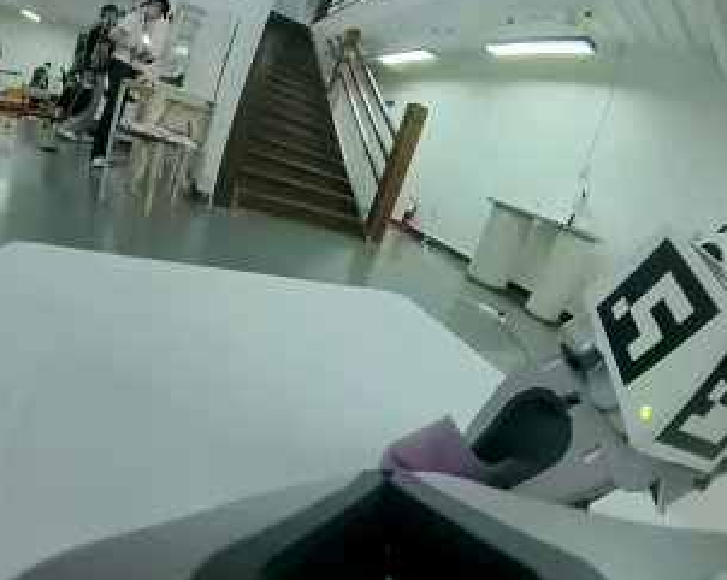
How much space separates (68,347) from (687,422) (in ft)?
1.236

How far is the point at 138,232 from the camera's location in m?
1.534

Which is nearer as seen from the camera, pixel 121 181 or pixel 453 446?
pixel 453 446

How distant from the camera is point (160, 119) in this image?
224.0cm

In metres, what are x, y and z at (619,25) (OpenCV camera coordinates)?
(1.985, -2.099, 2.098)

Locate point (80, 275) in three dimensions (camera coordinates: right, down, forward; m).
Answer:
(-0.301, -0.016, 0.335)

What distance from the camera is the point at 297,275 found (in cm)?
172.1

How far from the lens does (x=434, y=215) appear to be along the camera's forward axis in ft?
12.698

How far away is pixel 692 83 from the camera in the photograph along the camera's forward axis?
190.0 cm

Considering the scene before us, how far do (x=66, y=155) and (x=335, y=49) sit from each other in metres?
3.285

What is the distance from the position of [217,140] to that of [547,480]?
8.469 ft

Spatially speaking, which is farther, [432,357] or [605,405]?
[432,357]

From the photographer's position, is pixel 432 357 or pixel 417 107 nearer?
pixel 432 357

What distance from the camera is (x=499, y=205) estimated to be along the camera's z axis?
9.332 feet

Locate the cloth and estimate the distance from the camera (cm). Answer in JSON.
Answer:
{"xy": [434, 451], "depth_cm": 19.7}

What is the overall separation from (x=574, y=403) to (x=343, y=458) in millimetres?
158

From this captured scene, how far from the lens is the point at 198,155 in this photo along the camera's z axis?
7.780 feet

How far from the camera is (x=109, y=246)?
130.3 centimetres
